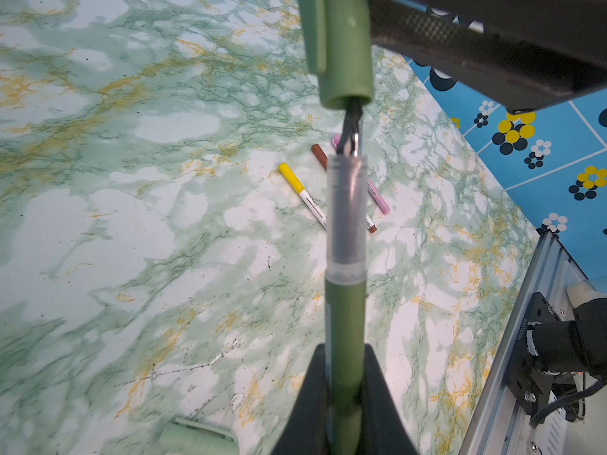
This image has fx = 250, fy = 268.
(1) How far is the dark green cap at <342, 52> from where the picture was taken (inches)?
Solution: 2.1
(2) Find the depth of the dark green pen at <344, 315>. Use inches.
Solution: 2.6
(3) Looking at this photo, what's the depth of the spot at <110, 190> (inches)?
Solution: 10.1
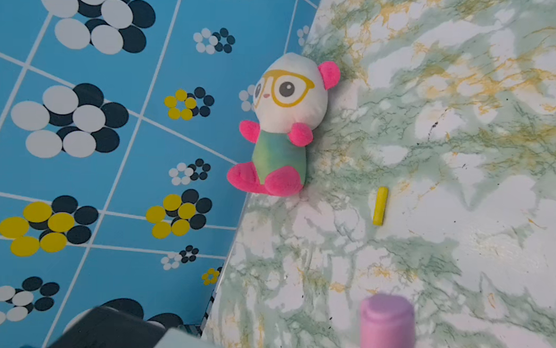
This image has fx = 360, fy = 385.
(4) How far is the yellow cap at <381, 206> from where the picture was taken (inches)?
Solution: 15.2
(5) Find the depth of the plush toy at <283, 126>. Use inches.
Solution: 19.4
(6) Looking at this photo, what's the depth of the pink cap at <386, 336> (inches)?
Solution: 2.9
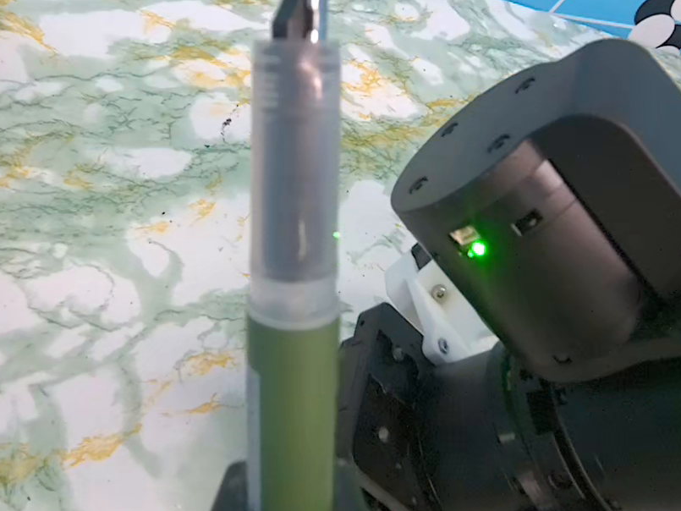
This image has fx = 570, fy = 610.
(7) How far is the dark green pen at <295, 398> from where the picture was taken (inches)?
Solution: 2.7
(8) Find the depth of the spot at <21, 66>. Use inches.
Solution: 13.5
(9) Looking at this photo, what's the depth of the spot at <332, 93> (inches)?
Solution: 2.3
